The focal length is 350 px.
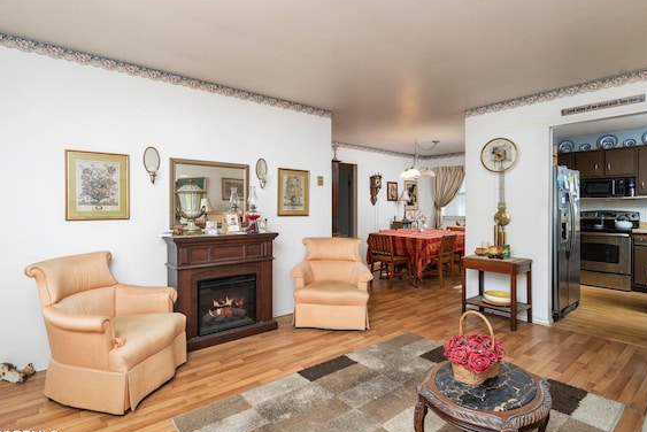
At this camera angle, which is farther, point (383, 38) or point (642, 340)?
point (642, 340)

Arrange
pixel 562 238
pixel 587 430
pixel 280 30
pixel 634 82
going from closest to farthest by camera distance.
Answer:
pixel 587 430
pixel 280 30
pixel 634 82
pixel 562 238

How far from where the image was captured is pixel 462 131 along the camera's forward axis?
5924mm

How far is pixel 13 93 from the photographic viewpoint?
8.64ft

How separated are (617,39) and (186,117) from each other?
371cm

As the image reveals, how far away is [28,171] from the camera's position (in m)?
2.70

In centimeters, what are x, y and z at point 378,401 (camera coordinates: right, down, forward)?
(36, 123, 237)

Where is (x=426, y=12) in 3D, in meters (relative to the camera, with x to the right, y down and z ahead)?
(0.68, -1.34, 2.34)

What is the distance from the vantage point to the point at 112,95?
306 centimetres

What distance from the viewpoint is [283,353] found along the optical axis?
314 cm

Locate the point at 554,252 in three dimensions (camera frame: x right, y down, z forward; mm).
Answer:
(2602, 407, 4098)

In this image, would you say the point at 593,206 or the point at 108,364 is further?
the point at 593,206

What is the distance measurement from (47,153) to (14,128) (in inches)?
10.6

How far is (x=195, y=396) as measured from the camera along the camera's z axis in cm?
240

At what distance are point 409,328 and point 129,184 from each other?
3.13m

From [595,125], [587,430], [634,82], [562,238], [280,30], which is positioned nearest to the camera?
[587,430]

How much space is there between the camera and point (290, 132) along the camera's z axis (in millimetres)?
4347

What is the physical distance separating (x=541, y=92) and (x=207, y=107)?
366 cm

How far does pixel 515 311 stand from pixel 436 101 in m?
2.53

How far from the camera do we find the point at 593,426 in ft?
6.99

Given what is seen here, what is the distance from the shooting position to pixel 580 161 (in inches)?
242

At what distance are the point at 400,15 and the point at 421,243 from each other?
3692mm
